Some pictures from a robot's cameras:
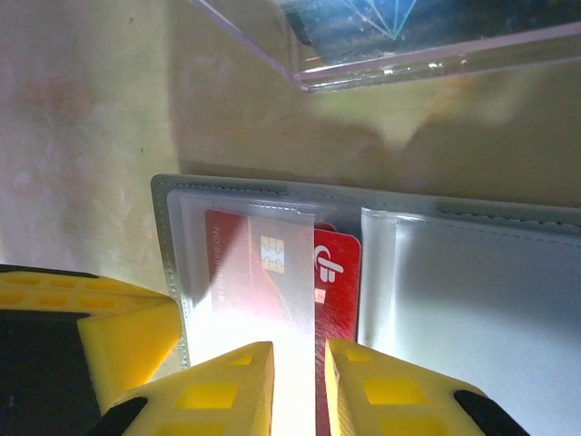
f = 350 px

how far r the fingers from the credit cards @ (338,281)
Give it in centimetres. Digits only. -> 2.2
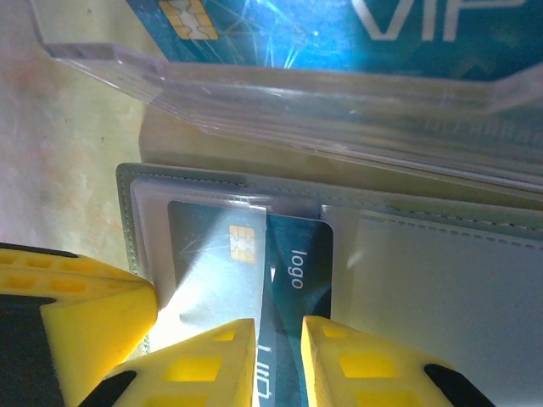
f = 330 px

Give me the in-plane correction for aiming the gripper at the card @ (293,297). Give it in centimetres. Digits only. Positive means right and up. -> 0.4, 1.0
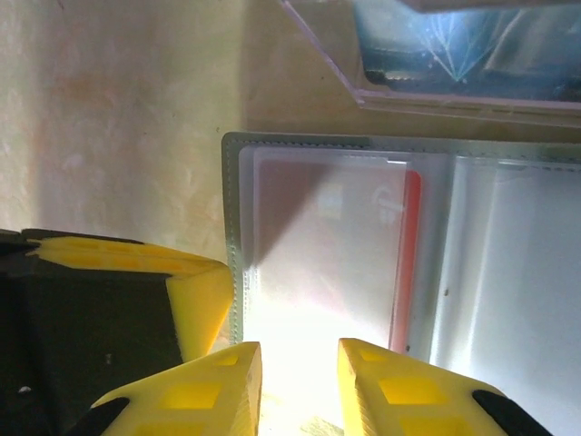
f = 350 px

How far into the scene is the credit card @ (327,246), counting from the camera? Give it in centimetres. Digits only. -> 11.9
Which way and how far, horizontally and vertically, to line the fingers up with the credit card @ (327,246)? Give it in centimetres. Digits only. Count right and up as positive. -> 1.0, 1.4
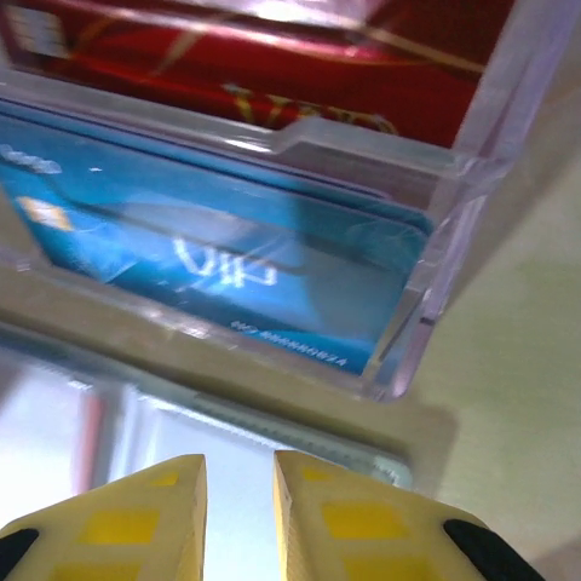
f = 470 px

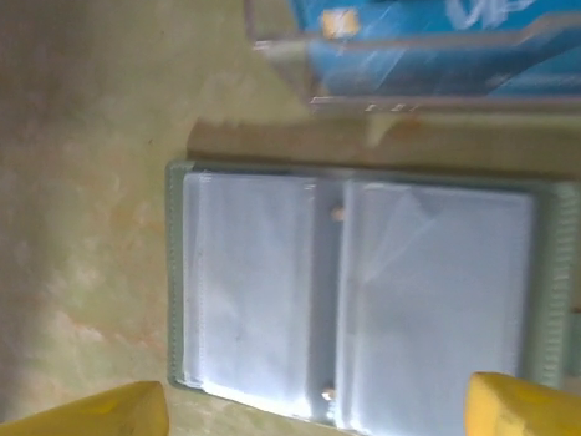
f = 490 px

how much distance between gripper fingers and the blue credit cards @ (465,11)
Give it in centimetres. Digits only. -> 10.7
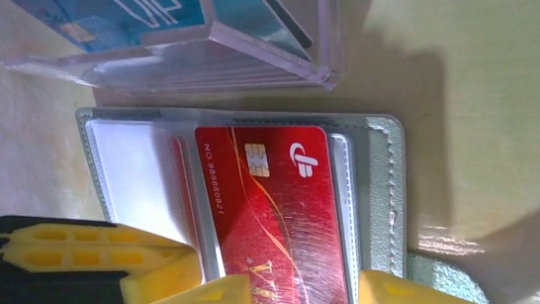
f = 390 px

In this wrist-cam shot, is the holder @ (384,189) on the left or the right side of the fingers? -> right
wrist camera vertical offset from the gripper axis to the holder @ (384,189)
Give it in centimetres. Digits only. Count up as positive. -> 1.6
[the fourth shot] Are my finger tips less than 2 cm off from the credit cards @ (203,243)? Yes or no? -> No
